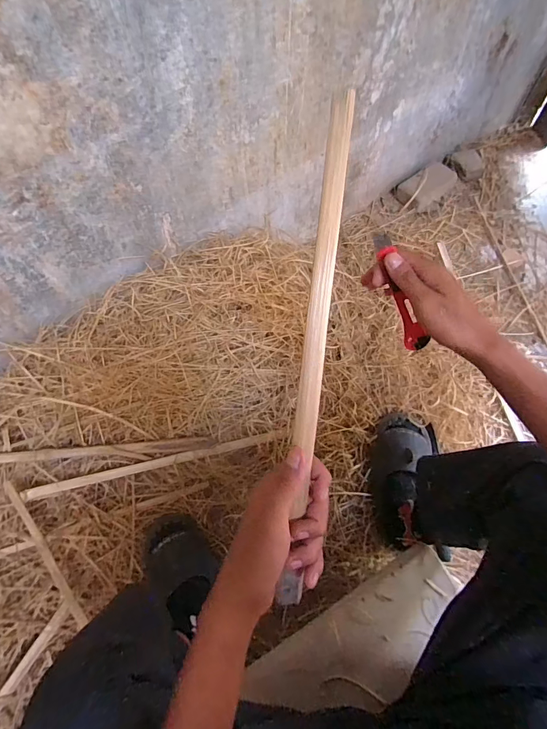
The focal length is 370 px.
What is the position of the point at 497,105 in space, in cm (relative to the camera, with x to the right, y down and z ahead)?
(77.5, -90.2, 122.4)

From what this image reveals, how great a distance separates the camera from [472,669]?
48.4cm

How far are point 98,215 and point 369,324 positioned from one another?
27.63 inches

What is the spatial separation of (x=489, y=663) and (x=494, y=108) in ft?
5.026

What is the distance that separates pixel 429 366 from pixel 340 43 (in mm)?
744

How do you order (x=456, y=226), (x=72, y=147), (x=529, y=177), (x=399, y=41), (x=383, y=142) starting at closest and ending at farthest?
(x=72, y=147) < (x=399, y=41) < (x=383, y=142) < (x=456, y=226) < (x=529, y=177)

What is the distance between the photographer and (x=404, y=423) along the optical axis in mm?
882

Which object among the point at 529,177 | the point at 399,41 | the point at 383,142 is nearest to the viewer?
the point at 399,41

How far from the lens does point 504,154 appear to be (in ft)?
4.391

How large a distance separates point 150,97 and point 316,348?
562 mm

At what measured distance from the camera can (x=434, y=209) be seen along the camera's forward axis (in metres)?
1.239

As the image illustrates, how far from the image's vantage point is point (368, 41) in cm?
74.2

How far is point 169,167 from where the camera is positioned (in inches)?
27.82

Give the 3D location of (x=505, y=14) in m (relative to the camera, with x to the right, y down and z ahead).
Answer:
(0.615, -0.928, 0.911)

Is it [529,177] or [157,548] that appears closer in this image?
[157,548]

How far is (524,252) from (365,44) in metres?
0.811

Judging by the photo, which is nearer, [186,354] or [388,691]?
[388,691]

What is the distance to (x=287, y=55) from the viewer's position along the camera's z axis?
2.176ft

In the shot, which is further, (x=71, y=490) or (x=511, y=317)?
(x=511, y=317)

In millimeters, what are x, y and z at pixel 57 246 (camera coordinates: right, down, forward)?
(-419, -232, 697)

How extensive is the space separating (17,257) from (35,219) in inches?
3.44

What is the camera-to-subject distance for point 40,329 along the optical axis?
0.812 m

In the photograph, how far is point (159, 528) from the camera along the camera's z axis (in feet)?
2.727
